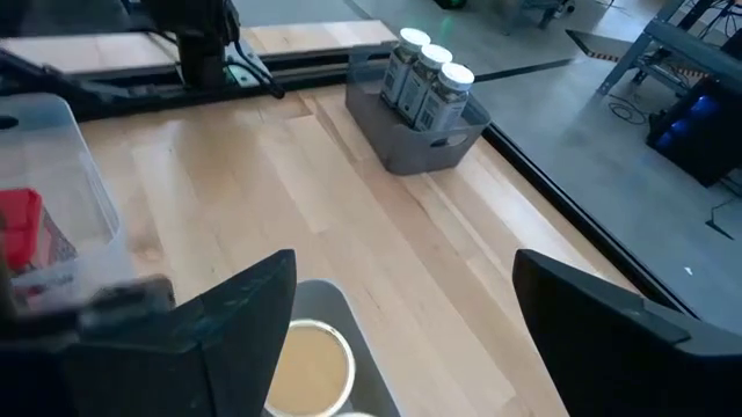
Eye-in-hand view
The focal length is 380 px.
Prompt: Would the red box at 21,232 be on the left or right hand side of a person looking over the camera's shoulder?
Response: left

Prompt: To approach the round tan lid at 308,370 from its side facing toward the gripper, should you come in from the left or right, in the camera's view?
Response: right

